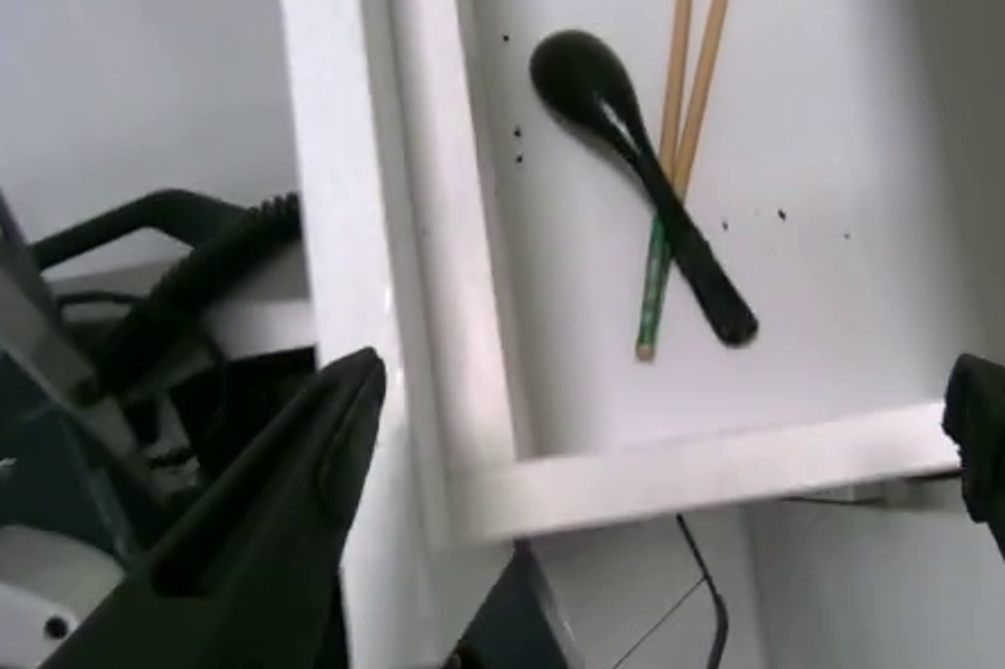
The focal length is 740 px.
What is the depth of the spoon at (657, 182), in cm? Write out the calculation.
True size ≈ 15.3 cm
Edge pixels: (549, 36), (753, 312)
Apparent size = sqrt((753 - 549)^2 + (312 - 36)^2) = 343 px
Distance from the camera = focal length * true size / apparent size = 740 * 15.3 / 343 = 33.0 cm
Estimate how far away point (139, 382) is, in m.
0.458
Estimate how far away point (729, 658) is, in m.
0.633
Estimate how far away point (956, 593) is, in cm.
28.2
